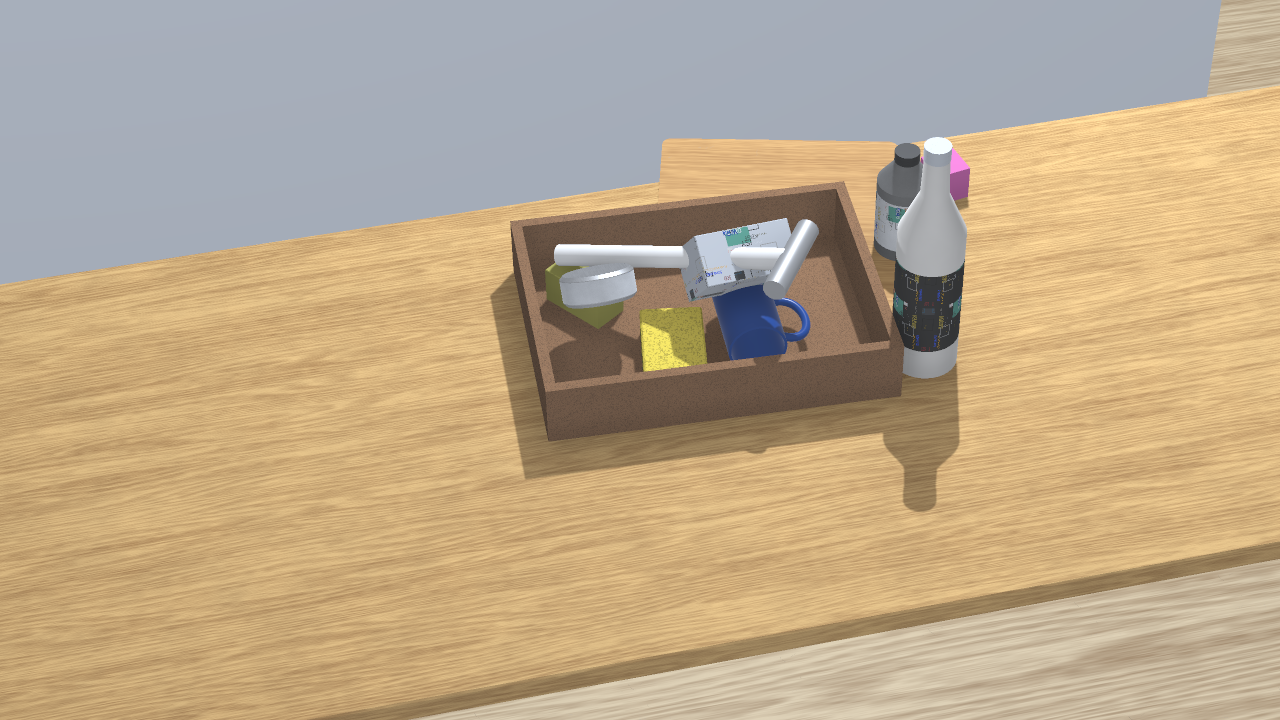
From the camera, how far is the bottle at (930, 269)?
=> Around 2.85 m
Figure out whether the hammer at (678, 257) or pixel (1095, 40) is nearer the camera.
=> The hammer at (678, 257)
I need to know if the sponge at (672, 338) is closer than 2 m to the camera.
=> No
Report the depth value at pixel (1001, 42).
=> Around 3.68 m
